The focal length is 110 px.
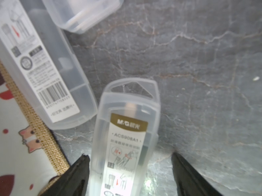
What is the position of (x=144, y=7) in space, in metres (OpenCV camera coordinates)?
(0.008, -0.051, 0.067)

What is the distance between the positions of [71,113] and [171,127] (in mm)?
74

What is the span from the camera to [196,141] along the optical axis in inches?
3.46

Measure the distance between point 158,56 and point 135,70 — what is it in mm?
18

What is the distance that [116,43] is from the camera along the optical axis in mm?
75

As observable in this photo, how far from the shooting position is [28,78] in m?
0.072

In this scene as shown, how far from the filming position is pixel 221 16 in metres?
0.063

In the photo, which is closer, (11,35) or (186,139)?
(11,35)

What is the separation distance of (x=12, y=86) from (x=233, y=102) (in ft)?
0.561

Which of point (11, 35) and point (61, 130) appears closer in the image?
point (11, 35)

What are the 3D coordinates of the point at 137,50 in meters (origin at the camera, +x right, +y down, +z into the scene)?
(0.004, -0.030, 0.074)

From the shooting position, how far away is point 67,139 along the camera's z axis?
10.7 cm

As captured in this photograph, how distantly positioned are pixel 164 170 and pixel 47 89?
112 mm

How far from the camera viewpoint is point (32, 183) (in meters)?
0.096

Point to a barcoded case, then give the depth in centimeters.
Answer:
(45, 67), 6.9 centimeters

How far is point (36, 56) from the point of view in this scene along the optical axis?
67 millimetres

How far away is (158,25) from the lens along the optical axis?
68 millimetres

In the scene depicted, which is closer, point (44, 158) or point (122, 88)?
point (122, 88)
